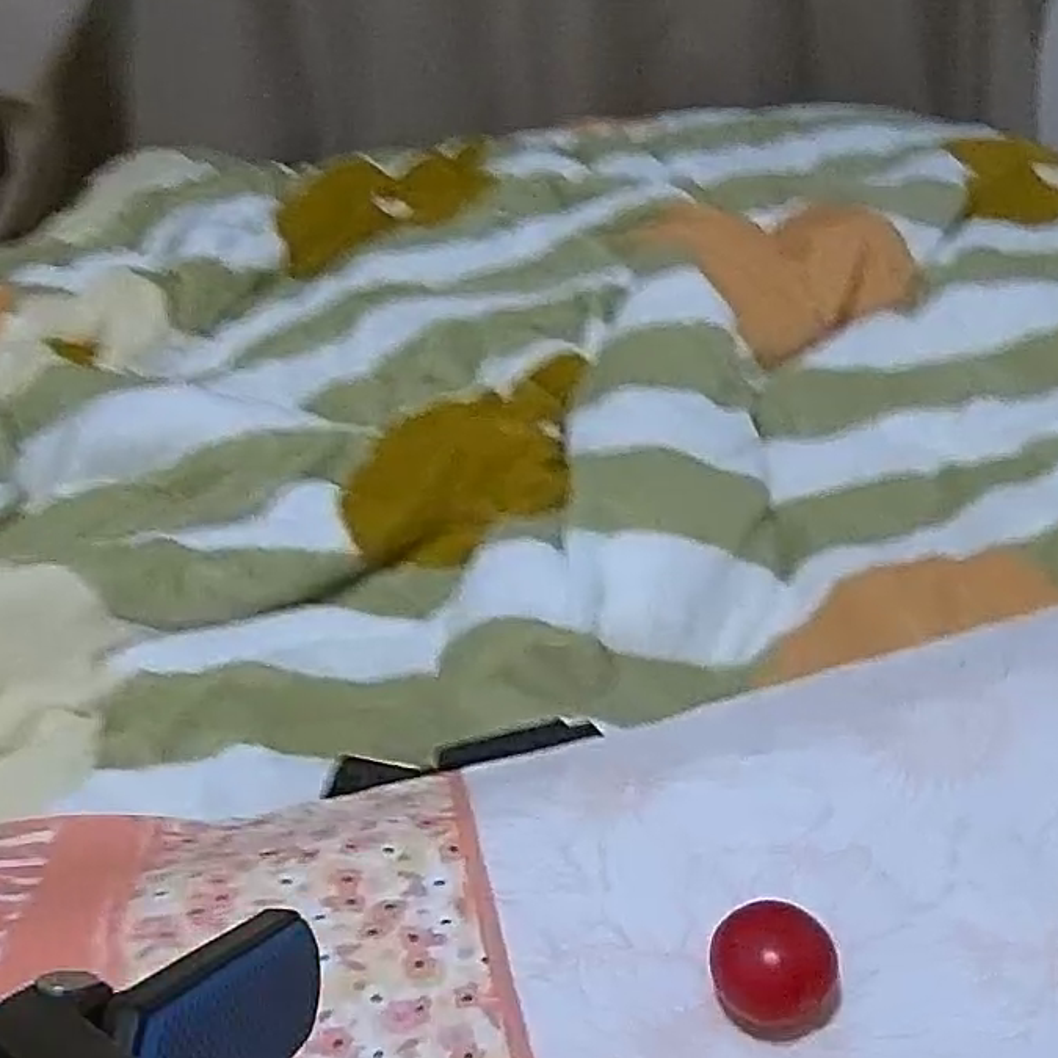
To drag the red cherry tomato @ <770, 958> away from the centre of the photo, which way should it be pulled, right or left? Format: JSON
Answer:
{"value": "right"}
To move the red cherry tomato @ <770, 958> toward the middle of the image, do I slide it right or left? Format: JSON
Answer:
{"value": "left"}
